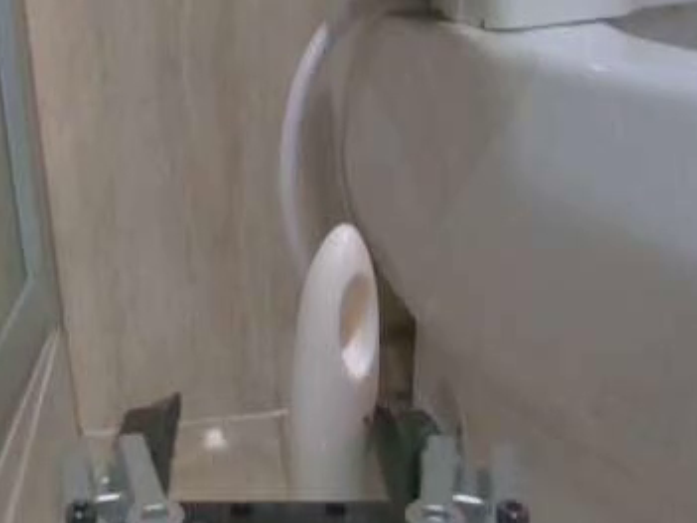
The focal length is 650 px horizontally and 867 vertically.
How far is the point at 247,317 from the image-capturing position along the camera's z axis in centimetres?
78.6

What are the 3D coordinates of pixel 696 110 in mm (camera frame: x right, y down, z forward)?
(135, -45, 274)

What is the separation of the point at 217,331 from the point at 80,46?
29.9 centimetres

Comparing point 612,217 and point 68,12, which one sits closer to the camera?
point 612,217

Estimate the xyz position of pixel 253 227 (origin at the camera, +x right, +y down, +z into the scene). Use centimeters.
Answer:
(-11.9, -3.1, 76.8)

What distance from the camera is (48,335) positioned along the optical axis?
0.715 metres

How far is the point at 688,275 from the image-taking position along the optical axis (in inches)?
11.17

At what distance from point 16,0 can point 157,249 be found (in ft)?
0.857

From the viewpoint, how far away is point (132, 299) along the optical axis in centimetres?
74.7

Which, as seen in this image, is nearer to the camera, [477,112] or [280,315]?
[477,112]

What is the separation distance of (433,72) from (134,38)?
1.356 feet

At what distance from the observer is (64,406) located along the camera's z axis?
2.372ft

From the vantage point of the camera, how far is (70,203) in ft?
2.340

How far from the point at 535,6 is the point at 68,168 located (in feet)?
1.756

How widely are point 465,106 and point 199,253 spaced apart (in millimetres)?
444

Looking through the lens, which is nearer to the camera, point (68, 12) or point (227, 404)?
point (68, 12)

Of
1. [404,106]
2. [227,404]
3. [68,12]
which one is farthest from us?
[227,404]

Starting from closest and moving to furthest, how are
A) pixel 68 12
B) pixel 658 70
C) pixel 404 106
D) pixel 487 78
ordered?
pixel 658 70, pixel 487 78, pixel 404 106, pixel 68 12

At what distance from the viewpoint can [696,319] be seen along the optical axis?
284 mm

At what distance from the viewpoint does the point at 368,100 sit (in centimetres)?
53.5

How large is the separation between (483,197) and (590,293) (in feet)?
0.272

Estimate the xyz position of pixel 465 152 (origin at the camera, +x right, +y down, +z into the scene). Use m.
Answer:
(0.068, -0.050, 0.403)

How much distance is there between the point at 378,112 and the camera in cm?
51.9
